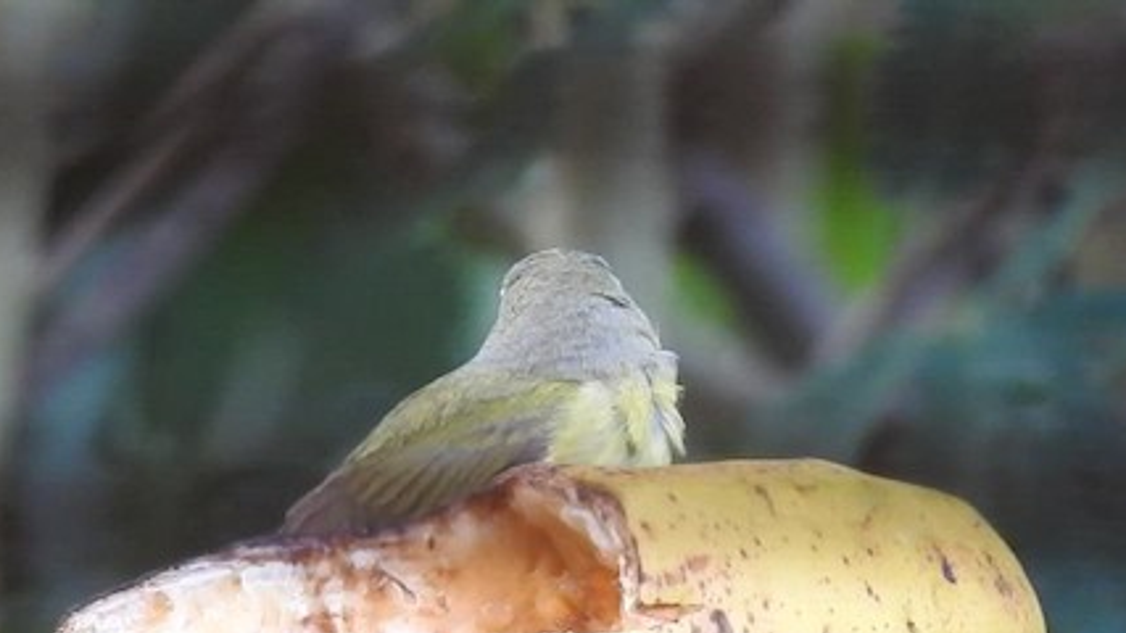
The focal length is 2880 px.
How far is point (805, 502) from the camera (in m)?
0.42
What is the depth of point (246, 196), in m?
0.54
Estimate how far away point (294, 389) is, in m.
0.56
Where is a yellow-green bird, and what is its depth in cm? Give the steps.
Location: (515, 402)
Opposite edges: (283, 528), (652, 328)
Span in the image = sqrt((652 - 283)^2 + (528 - 328)^2) = 420 px
Actual span ≈ 7.7 cm
Distance from the camera = focal length * actual span / span in the image = 2880 * 7.7 / 420 = 52.8 cm
